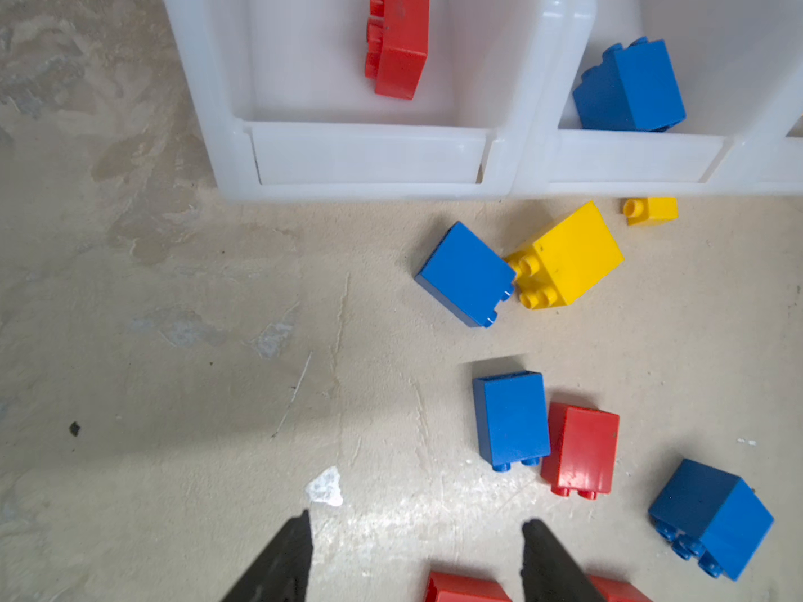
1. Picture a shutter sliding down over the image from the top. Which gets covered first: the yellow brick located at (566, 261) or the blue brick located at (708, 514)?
The yellow brick
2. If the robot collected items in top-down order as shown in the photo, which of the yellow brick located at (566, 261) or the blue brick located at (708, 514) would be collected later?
The blue brick
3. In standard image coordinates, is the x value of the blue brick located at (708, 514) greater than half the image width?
Yes
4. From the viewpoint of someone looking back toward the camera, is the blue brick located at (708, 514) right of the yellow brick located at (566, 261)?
No
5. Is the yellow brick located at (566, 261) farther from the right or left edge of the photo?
Left
